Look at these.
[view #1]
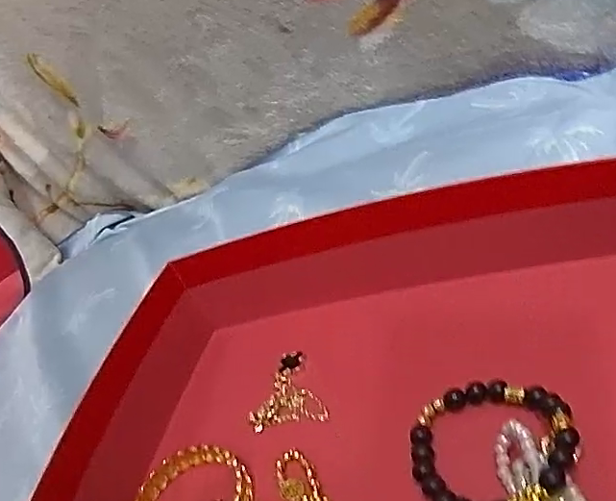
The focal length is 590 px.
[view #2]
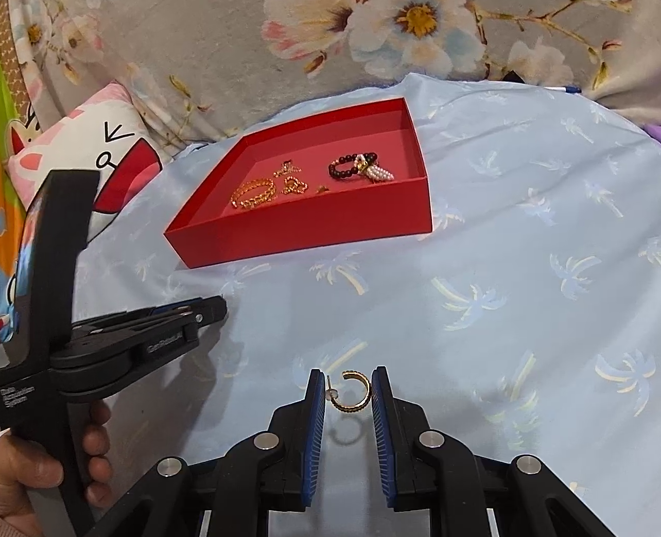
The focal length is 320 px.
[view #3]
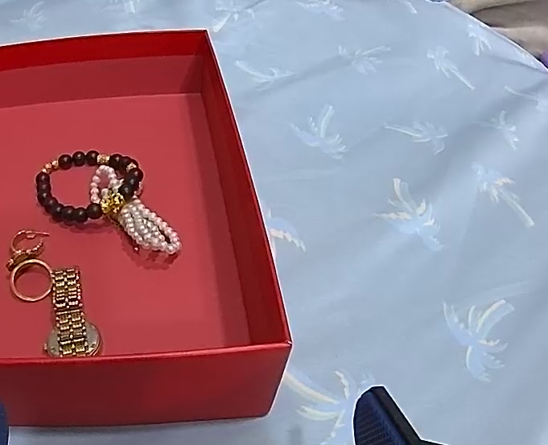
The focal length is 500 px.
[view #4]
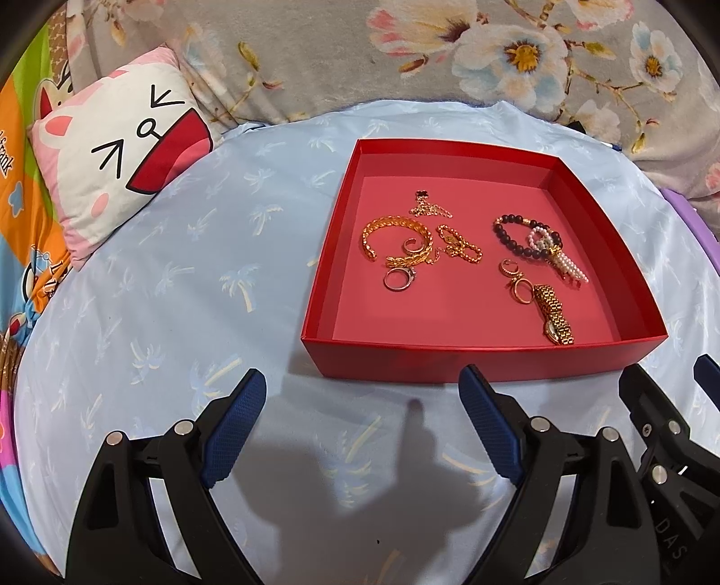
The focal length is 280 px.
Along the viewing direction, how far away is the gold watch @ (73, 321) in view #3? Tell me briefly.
Somewhere near 18.4 centimeters.
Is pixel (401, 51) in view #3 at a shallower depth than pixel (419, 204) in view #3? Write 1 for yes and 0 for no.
0
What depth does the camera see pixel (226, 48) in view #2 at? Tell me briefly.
Roughly 47.2 centimeters.
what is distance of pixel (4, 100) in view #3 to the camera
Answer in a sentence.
The camera is 30.3 centimeters from pixel (4, 100) in view #3.
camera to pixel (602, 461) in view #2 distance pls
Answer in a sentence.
Its depth is about 8.7 centimeters.
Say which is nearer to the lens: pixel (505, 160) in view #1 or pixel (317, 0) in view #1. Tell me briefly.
Closer: pixel (505, 160) in view #1
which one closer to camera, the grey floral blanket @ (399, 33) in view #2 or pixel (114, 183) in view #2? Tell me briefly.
the grey floral blanket @ (399, 33) in view #2
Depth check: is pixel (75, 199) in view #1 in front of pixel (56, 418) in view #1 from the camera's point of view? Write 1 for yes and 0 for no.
0
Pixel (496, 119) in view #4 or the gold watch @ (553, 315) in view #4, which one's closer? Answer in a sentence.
The closer one is the gold watch @ (553, 315) in view #4.
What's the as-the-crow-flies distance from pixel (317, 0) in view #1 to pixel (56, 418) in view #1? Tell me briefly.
Straight line: 30.4 centimeters.
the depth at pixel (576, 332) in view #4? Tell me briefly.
Depth: 16.1 centimeters.
